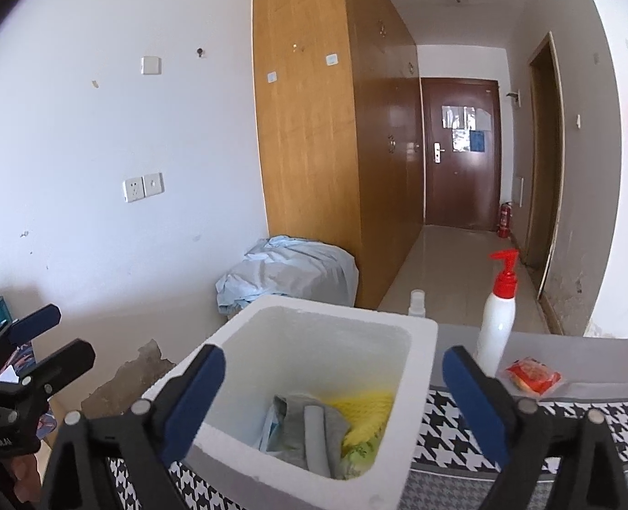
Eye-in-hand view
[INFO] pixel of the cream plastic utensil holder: not found
[INFO] houndstooth-patterned table position in the image: (452, 479)
[INFO] the spot at pixel (302, 501) / the spot at pixel (300, 494) distance: 0.4 cm
[INFO] depth of the red snack packet: 27.0 cm
[INFO] the grey cloth at pixel (315, 433) depth from viewpoint: 21.7 cm
[INFO] white foam box in view: yep
